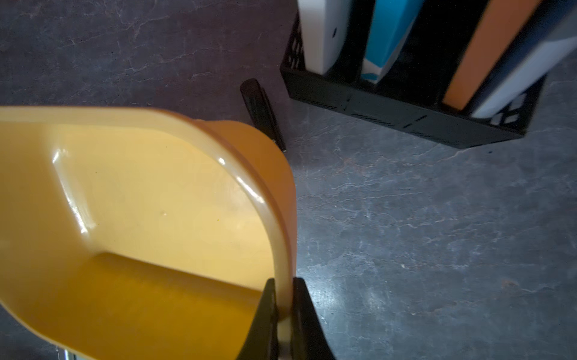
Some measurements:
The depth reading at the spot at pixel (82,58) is 0.380 metres.
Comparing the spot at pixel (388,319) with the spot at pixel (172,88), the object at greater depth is the spot at pixel (172,88).
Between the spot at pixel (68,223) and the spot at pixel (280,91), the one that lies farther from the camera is the spot at pixel (280,91).
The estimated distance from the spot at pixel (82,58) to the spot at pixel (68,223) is 0.361 metres.
